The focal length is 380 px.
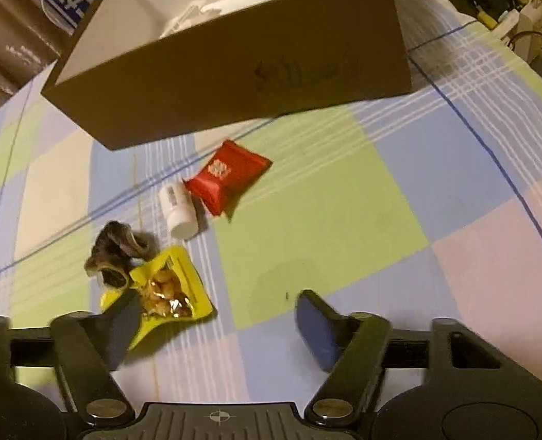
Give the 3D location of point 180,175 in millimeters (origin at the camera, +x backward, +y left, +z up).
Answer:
(-365, 88, 43)

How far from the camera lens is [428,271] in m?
0.237

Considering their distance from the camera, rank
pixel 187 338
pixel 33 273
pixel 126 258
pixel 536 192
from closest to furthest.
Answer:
pixel 536 192 < pixel 187 338 < pixel 126 258 < pixel 33 273

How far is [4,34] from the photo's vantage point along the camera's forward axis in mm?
1275

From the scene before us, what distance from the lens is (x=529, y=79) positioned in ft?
0.846

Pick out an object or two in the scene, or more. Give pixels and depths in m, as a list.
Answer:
- yellow snack pouch [169,292]: 0.292 m
- red packet [228,177]: 0.314 m
- brown box [236,79]: 0.306 m
- dark scrunchie [117,250]: 0.319 m

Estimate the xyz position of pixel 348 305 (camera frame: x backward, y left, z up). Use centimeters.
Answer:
(-25.0, -5.2, -5.6)

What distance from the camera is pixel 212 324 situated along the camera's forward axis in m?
0.283

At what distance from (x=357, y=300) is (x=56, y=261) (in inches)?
13.02

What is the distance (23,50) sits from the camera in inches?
55.03

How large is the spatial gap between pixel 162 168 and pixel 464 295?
0.987 feet

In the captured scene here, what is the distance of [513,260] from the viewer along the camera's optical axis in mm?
214

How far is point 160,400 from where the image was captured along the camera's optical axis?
266 mm

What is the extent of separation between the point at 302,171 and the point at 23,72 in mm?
1810

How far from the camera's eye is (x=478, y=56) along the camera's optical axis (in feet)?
0.944

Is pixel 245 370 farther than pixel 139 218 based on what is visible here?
No

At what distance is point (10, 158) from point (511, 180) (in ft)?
2.303

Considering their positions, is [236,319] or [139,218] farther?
[139,218]
